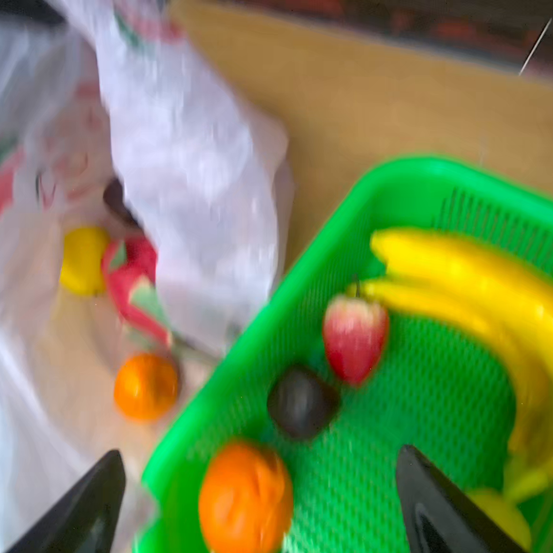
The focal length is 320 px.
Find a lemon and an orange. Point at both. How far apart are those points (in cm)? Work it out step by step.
Lemon: at (87, 242), depth: about 35.3 cm
Orange: at (245, 492), depth: about 22.1 cm
Gap across the image: about 25.3 cm
Depth gap = 35.3 - 22.1 = 13.2 cm
Distance = sqrt(gap across the image^2 + depth gap^2) = sqrt(25.3^2 + 13.2^2) = 28.5 cm
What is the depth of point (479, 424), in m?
0.274
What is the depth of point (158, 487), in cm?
21.3
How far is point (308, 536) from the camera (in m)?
0.257
